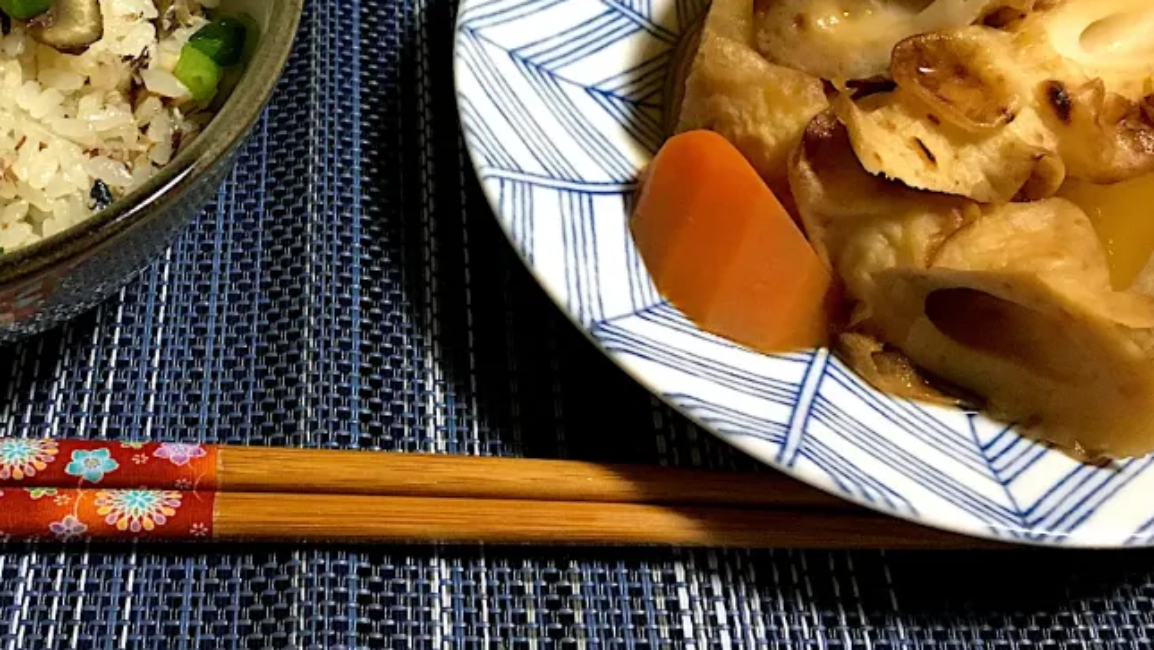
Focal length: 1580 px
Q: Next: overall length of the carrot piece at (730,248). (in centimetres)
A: 3.9
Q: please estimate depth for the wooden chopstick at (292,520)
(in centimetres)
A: 24.2
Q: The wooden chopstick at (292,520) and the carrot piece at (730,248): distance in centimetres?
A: 8.1
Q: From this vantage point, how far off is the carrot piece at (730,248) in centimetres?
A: 24.9
